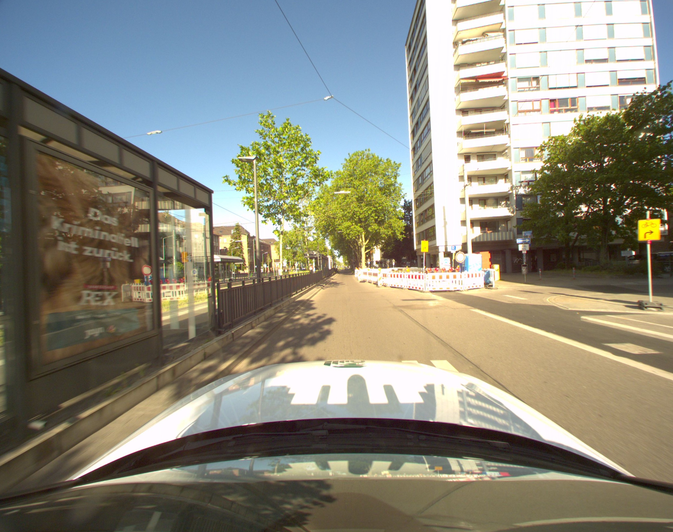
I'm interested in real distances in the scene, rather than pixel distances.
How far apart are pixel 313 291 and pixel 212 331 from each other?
1060 centimetres

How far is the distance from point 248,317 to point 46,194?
4651 mm

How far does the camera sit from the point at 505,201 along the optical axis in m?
30.8

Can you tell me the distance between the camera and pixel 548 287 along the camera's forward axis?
14.4 metres

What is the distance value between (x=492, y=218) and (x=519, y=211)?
276 centimetres

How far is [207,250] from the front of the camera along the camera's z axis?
4.64 meters

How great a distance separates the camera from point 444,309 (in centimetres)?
861

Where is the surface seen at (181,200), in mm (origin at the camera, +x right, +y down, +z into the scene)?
(-2970, -1175, 4689)

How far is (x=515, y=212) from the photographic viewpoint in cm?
2932

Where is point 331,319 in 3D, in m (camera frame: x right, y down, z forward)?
(-0.29, 1.59, 7.35)

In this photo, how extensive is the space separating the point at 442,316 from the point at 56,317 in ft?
25.4

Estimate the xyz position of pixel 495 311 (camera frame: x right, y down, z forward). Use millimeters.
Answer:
(4919, 1479, 8055)

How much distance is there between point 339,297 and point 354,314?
15.1 feet

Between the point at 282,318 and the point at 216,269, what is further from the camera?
the point at 282,318

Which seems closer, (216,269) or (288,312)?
(216,269)

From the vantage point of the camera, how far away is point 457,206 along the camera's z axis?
3098 centimetres

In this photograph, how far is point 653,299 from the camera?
915 centimetres

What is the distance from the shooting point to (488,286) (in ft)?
50.4

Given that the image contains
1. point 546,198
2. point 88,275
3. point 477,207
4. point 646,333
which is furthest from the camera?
point 477,207

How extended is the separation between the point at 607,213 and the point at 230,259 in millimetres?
34654

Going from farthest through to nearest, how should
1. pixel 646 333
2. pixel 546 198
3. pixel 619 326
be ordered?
pixel 546 198 → pixel 619 326 → pixel 646 333

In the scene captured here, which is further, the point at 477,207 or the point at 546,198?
the point at 477,207

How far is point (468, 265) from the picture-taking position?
18.5 meters
